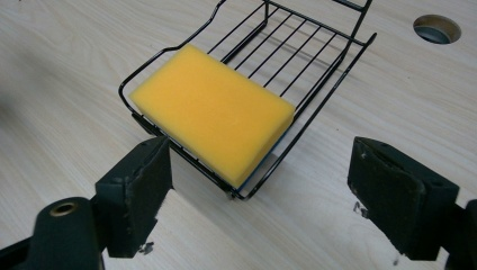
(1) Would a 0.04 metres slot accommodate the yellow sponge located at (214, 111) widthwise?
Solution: no
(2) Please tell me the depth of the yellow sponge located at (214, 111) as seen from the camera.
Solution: 0.179 metres
